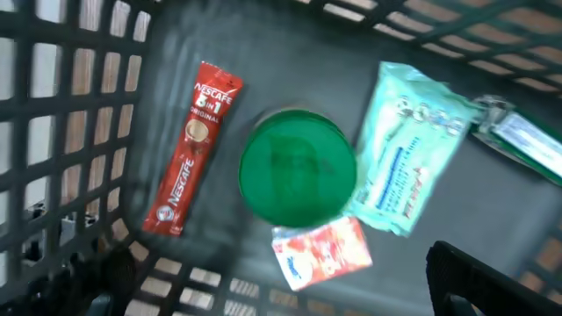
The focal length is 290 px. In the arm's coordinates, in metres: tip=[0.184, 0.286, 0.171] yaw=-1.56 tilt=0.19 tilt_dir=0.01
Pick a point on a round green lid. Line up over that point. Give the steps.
Round green lid: at (298, 167)
Going straight down, the gripper lands at: (280, 181)
Error right in the picture ≈ 0.010 m
Error up in the picture ≈ 0.009 m
Picture right, in the arm's axes = (cos(yaw), sin(yaw)) = (cos(-1.56), sin(-1.56)) = (0.011, -1.000)
Picture up, in the arm's axes = (-sin(yaw), cos(yaw)) = (1.000, 0.011)
Move = error right × picture right + error up × picture up = 0.010 × (0.011, -1.000) + 0.009 × (1.000, 0.011) = (0.009, -0.010) m
Target = tip + move = (0.184, 0.286) + (0.009, -0.010) = (0.193, 0.276) m
Length of the move = √(0.009² + (-0.010)²) = 0.013 m
Lined up already (within 0.02 m)? 0.013 < 0.02, so yes
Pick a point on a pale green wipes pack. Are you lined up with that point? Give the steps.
Pale green wipes pack: at (407, 157)
Going straight down, the gripper lands at: (280, 181)
Error right in the picture ≈ 0.101 m
Error up in the picture ≈ 0.000 m
Picture right, in the arm's axes = (cos(yaw), sin(yaw)) = (cos(-1.56), sin(-1.56)) = (0.011, -1.000)
Picture up, in the arm's axes = (-sin(yaw), cos(yaw)) = (1.000, 0.011)
Move = error right × picture right + error up × picture up = 0.101 × (0.011, -1.000) + 0.000 × (1.000, 0.011) = (0.001, -0.101) m
Target = tip + move = (0.184, 0.286) + (0.001, -0.101) = (0.185, 0.185) m
Length of the move = √(0.001² + (-0.101)²) = 0.101 m
Lined up (within 0.02 m)? 0.101 ≥ 0.02, so no
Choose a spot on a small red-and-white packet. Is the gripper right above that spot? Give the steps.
Small red-and-white packet: at (320, 253)
Going straight down, the gripper lands at: (280, 181)
Error right in the picture ≈ 0.037 m
Error up in the picture ≈ -0.089 m
Picture right, in the arm's axes = (cos(yaw), sin(yaw)) = (cos(-1.56), sin(-1.56)) = (0.011, -1.000)
Picture up, in the arm's axes = (-sin(yaw), cos(yaw)) = (1.000, 0.011)
Move = error right × picture right + error up × picture up = 0.037 × (0.011, -1.000) + (-0.089) × (1.000, 0.011) = (-0.089, -0.038) m
Target = tip + move = (0.184, 0.286) + (-0.089, -0.038) = (0.095, 0.248) m
Length of the move = √((-0.089)² + (-0.038)²) = 0.097 m
Lined up (within 0.02 m)? 0.097 ≥ 0.02, so no
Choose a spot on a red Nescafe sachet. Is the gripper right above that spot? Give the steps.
Red Nescafe sachet: at (191, 144)
Going straight down, the gripper lands at: (280, 181)
Error right in the picture ≈ -0.075 m
Error up in the picture ≈ 0.005 m
Picture right, in the arm's axes = (cos(yaw), sin(yaw)) = (cos(-1.56), sin(-1.56)) = (0.011, -1.000)
Picture up, in the arm's axes = (-sin(yaw), cos(yaw)) = (1.000, 0.011)
Move = error right × picture right + error up × picture up = -0.075 × (0.011, -1.000) + 0.005 × (1.000, 0.011) = (0.004, 0.075) m
Target = tip + move = (0.184, 0.286) + (0.004, 0.075) = (0.188, 0.361) m
Length of the move = √(0.004² + 0.075²) = 0.075 m
Lined up (within 0.02 m)? 0.075 ≥ 0.02, so no
